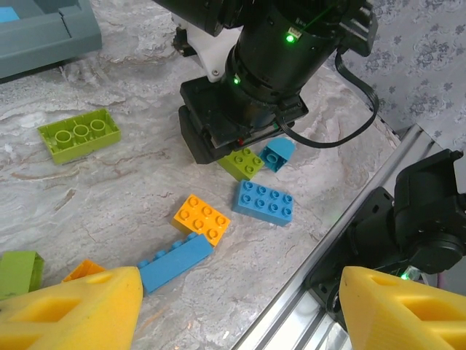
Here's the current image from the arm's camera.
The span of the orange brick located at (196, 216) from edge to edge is 3 centimetres.
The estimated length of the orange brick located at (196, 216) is 5 centimetres.
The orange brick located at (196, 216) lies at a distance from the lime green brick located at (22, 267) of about 14 centimetres.
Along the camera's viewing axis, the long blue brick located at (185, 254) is 24 centimetres out.
